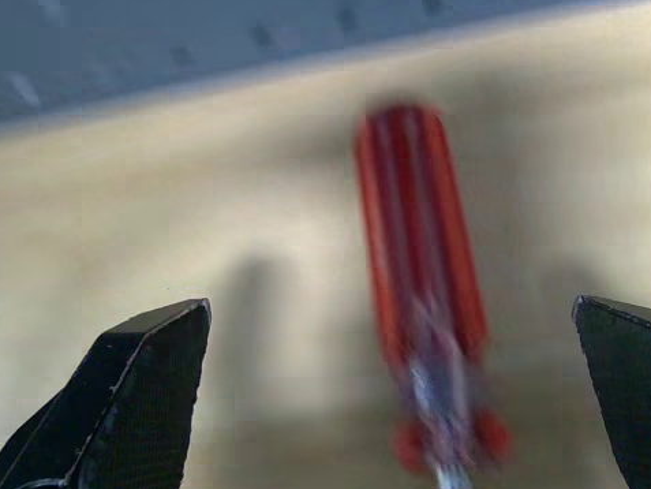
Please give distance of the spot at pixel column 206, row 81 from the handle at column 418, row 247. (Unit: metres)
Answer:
0.091
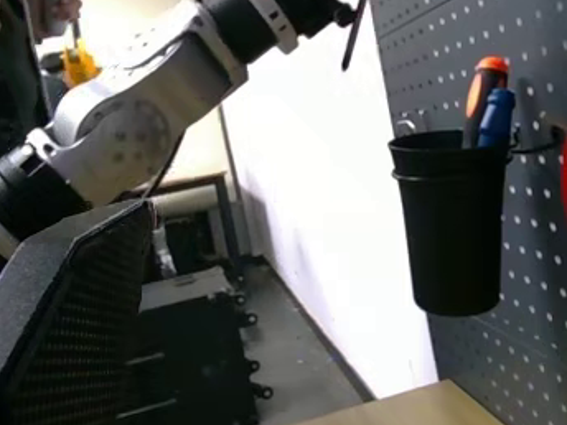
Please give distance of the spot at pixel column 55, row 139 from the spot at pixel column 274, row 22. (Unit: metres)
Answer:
0.140
